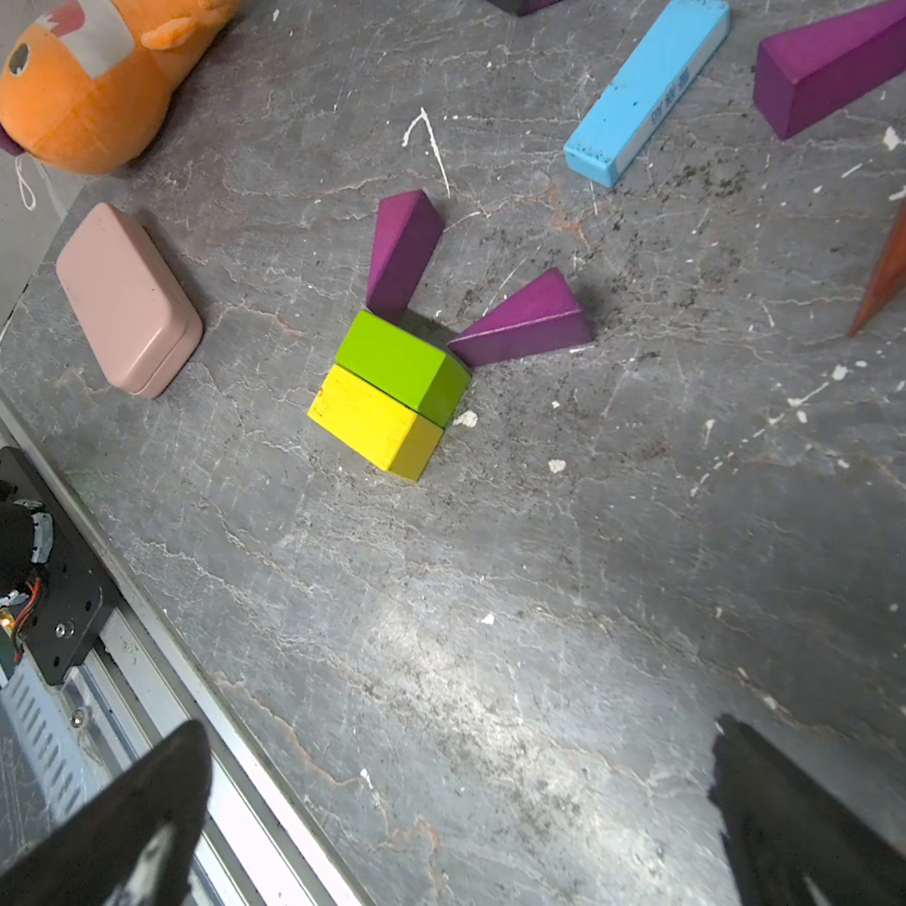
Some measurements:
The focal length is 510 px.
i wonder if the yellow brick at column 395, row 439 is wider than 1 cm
Yes
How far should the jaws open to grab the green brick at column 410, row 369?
Roughly 2.9 cm
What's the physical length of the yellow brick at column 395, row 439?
Roughly 6.5 cm
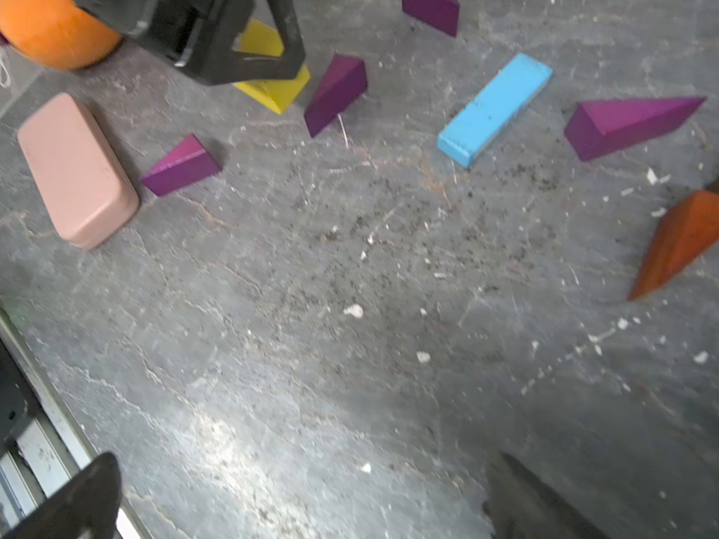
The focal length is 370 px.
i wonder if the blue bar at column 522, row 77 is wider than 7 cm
No
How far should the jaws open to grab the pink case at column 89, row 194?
Roughly 7.2 cm
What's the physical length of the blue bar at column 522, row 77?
Roughly 9.1 cm
